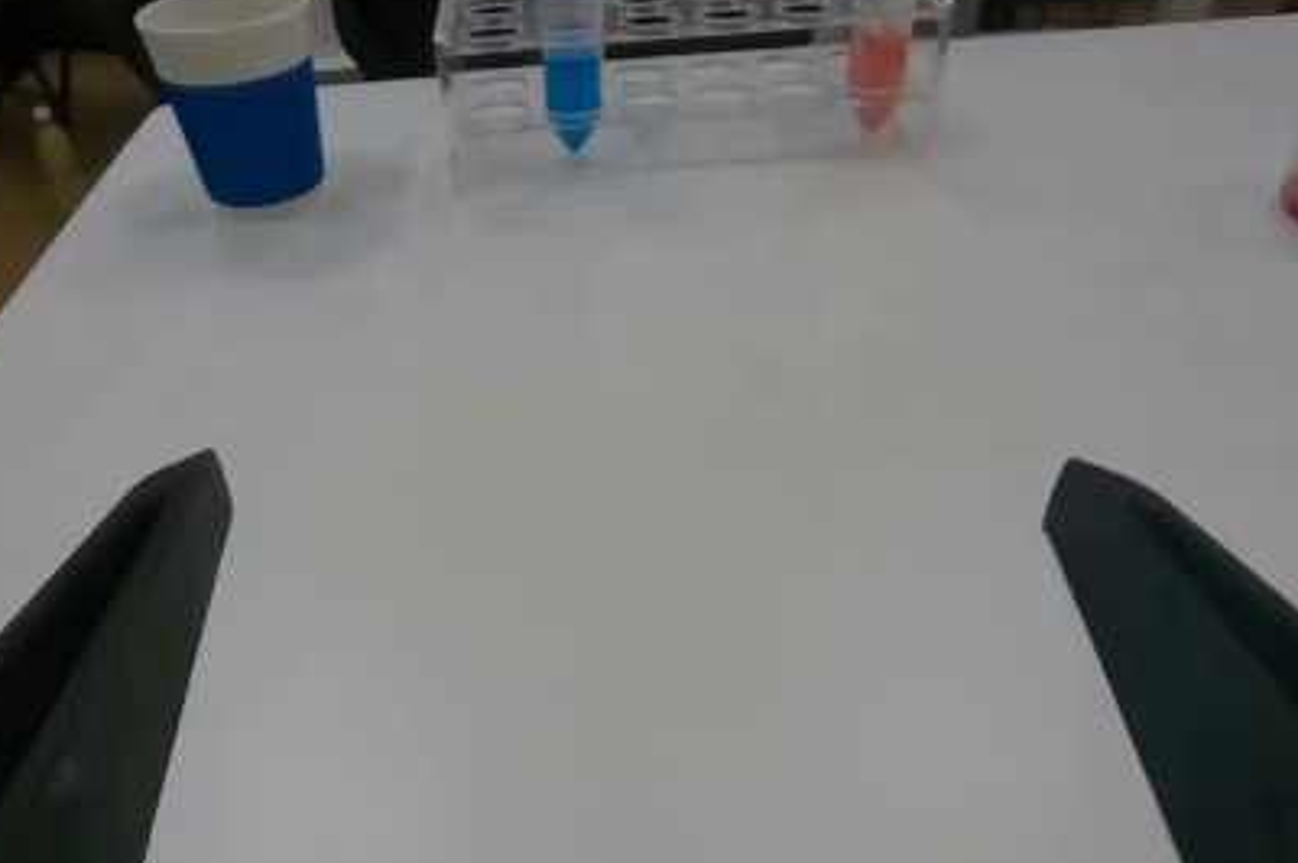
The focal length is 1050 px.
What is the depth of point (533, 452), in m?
0.361
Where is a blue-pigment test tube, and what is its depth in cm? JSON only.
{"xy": [569, 115], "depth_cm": 50.9}
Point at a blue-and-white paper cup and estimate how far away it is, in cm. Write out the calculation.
Pixel: (232, 63)
Edges: (169, 103), (314, 87)
Apparent size = sqrt((314 - 169)**2 + (103 - 87)**2) = 146 px
True size ~ 6.6 cm
Depth = focal length * true size / apparent size = 1050 * 6.6 / 146 = 47.5 cm
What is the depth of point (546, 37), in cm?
49.1
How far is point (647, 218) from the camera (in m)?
0.484
